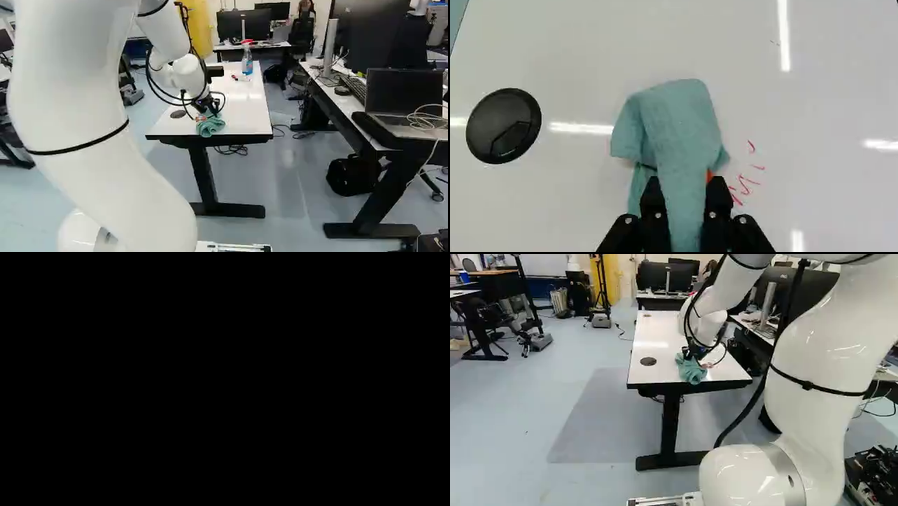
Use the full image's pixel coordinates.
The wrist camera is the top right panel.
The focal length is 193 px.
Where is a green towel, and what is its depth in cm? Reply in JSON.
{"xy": [680, 138], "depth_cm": 16.6}
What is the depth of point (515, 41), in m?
0.218
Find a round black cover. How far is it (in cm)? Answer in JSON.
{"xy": [503, 126], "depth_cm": 19.5}
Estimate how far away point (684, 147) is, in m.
0.164
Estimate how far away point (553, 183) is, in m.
0.185
